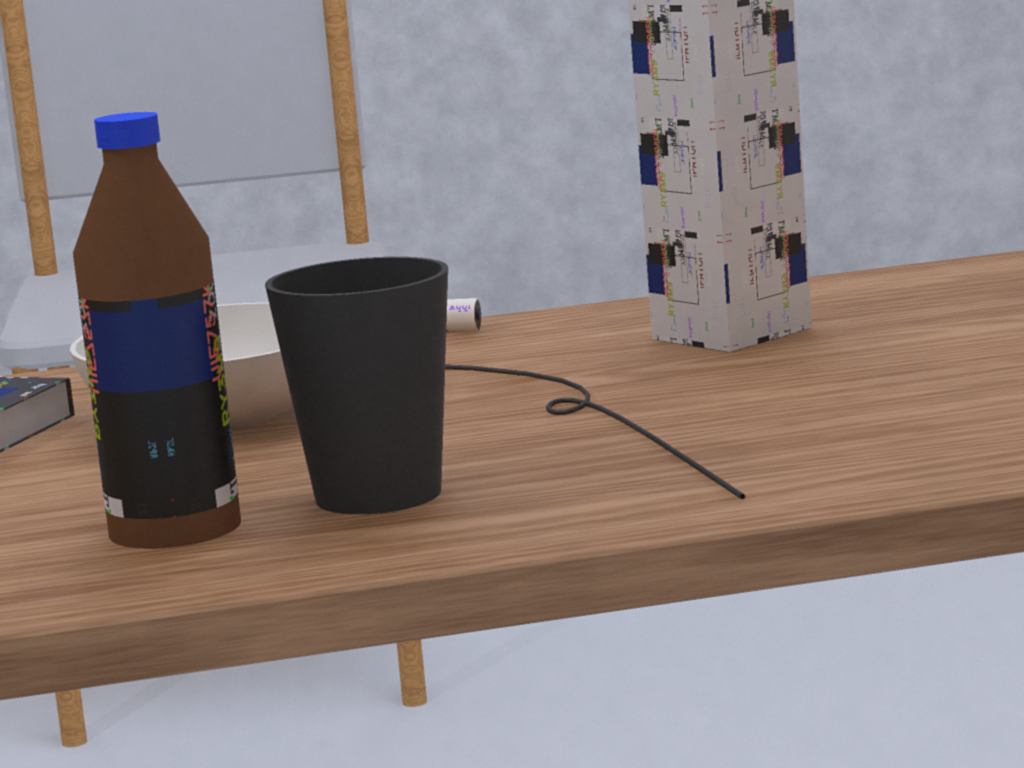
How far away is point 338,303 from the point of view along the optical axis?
1178mm

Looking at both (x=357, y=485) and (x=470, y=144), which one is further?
(x=470, y=144)

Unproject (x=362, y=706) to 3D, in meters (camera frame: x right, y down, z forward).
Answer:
(-0.168, 0.363, 2.781)

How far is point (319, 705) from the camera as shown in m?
2.795

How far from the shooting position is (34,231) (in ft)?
9.772

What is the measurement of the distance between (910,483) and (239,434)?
15.70 inches

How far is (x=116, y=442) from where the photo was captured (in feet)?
3.878

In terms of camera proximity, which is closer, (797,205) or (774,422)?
(774,422)

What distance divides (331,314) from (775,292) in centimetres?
40.5

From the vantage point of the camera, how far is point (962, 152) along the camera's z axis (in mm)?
4602

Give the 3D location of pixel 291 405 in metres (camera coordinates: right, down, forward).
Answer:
(-0.125, 0.012, 1.401)

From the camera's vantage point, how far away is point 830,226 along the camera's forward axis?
4606mm

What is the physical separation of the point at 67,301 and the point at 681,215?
1.467 m

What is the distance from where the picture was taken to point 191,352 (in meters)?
1.174

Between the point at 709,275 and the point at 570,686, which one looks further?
the point at 570,686

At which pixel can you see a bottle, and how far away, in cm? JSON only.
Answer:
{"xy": [153, 350], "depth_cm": 116.6}

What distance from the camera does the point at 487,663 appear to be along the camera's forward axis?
2882 mm

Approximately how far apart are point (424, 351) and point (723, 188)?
12.77 inches
